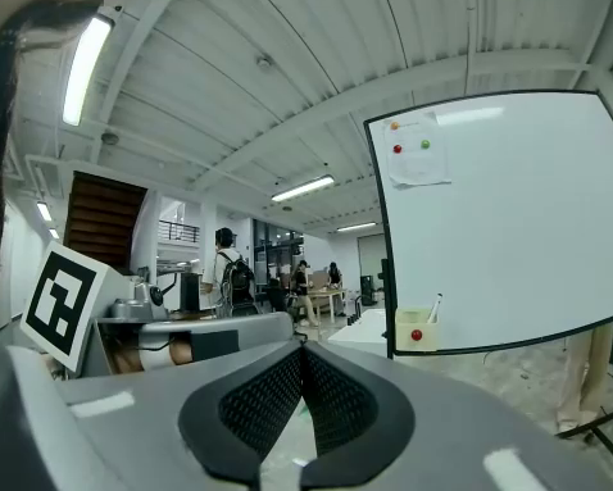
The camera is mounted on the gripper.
[request] What depth does the camera see the spot at pixel (300, 226) at? Tell me briefly.
[reply] Looks like 4.13 m.
[request] Point to any box.
[reply] (418, 330)
